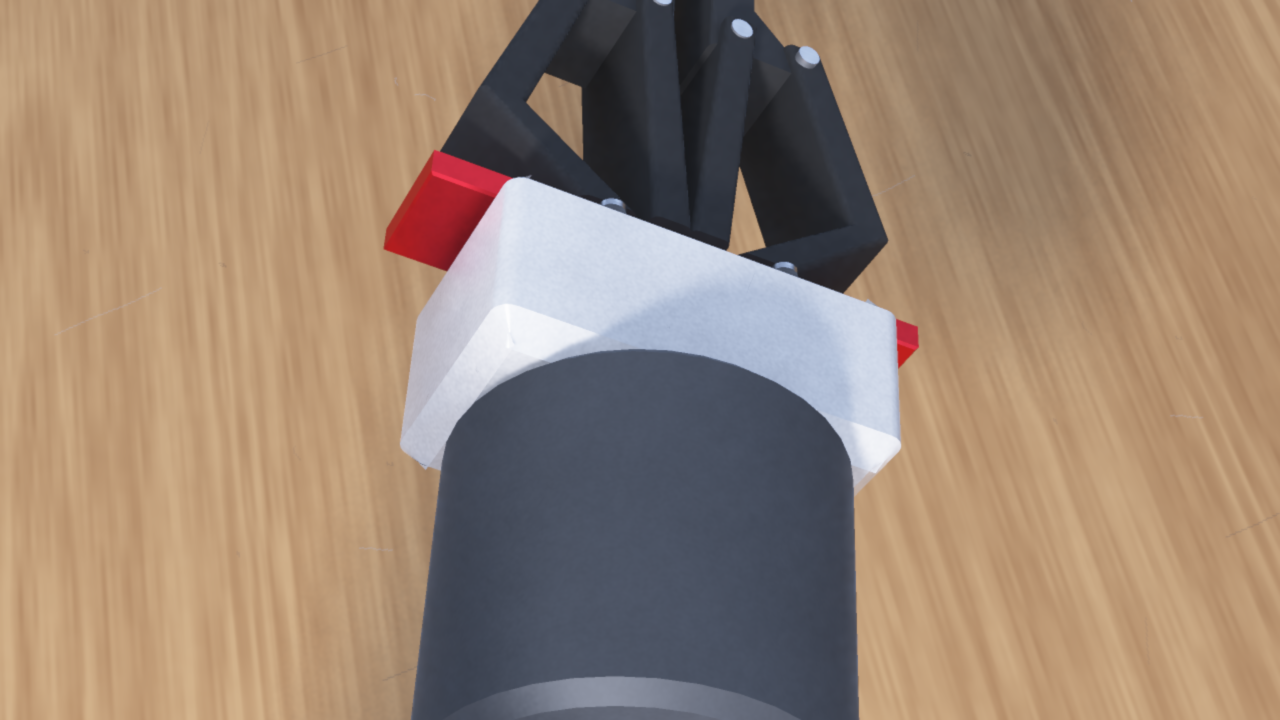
Distance of the surface at (156, 546) from the lens (inches)? Answer in JSON.
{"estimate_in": 28.9}

Distance of the surface at (863, 587) from the lens (inches)? Answer in JSON.
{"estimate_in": 28.5}

Distance of the surface at (633, 166) from the lens (inches)? Answer in JSON.
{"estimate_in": 16.5}

Distance of the surface at (429, 527) from the lens (inches)? Answer in JSON.
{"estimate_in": 29.1}

Distance of the surface at (1266, 71) from the lens (inches)? Answer in JSON.
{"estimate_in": 33.9}

Distance of the surface at (1065, 359) from the lens (inches)? Answer in JSON.
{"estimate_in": 30.6}

Measure the surface at (1065, 359) to the surface at (429, 527), straight line. Measure in inches. Answer in JSON.
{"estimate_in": 8.8}

At what distance from the camera does the surface at (415, 713) appear (inches)? Answer in JSON.
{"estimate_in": 13.6}

